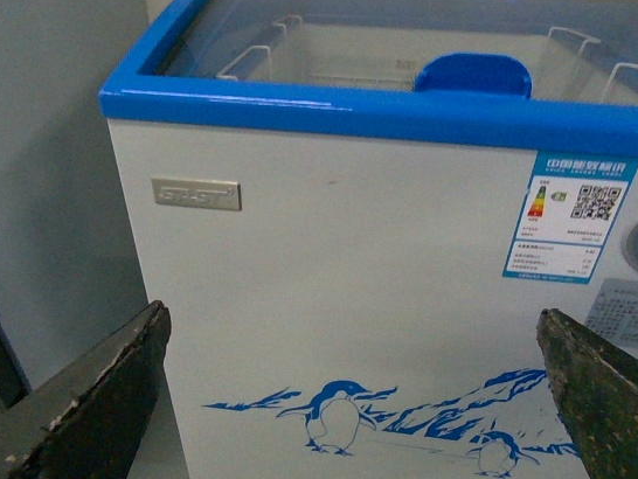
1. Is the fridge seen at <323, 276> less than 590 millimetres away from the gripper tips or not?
Yes.
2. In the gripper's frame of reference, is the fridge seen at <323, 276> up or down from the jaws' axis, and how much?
Down 160 millimetres.
